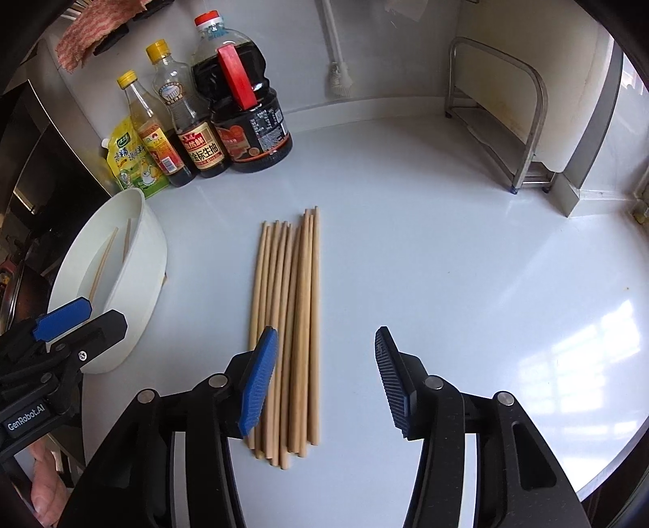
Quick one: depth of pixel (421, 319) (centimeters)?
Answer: 19.9
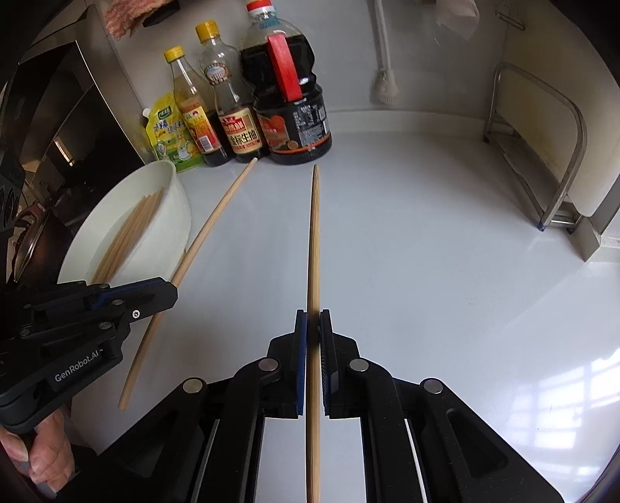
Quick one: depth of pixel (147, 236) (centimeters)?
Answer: 20.0
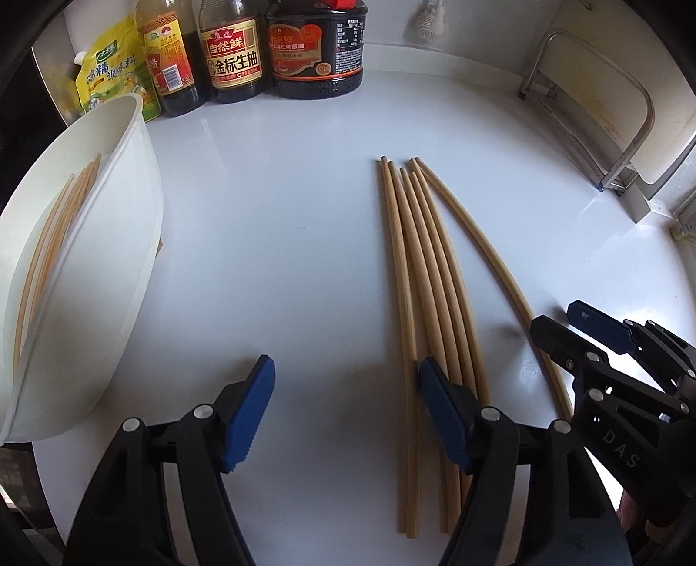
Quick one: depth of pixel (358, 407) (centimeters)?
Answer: 11.7
